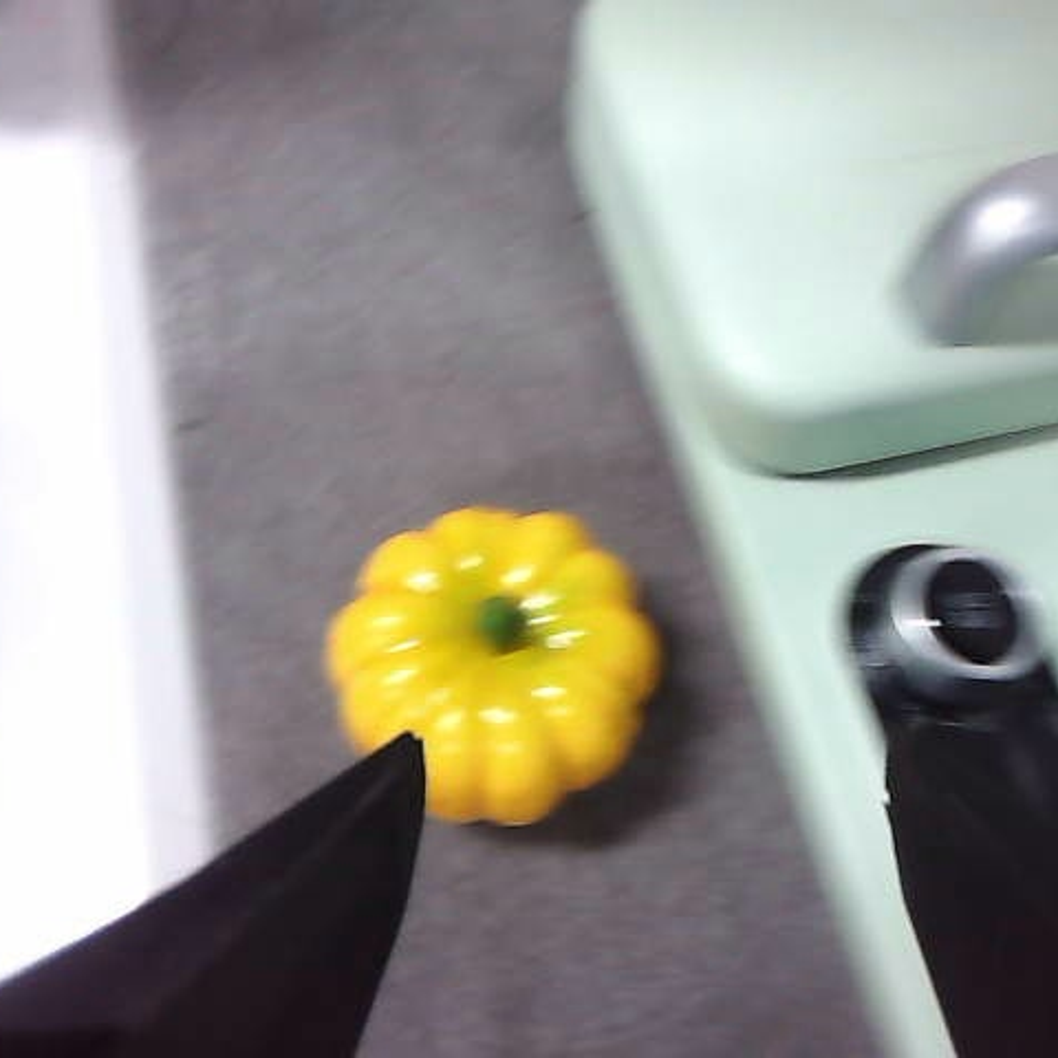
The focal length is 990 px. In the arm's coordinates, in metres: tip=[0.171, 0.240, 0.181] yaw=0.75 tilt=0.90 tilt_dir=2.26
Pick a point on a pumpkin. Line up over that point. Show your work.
Pumpkin: at (494, 660)
Going straight down, the gripper lands at: (608, 945)
Offset right in the image ≈ -0.031 m
Offset up in the image ≈ 0.056 m
Image right, in the arm's axes = (cos(yaw), sin(yaw)) = (cos(0.75), sin(0.75)) = (0.732, 0.682)
Image up, in the arm's axes = (-sin(yaw), cos(yaw)) = (-0.682, 0.732)
Move = offset right * image right + offset up * image up = -0.031 * (0.732, 0.682) + 0.056 * (-0.682, 0.732) = (-0.061, 0.020) m
Target = tip + move = (0.171, 0.240) + (-0.061, 0.020) = (0.110, 0.260) m
Length of the move = sqrt((-0.061)^2 + 0.020^2) = 0.064 m
Lined up before moving (within 0.02 m)? 0.064 >= 0.02, so no
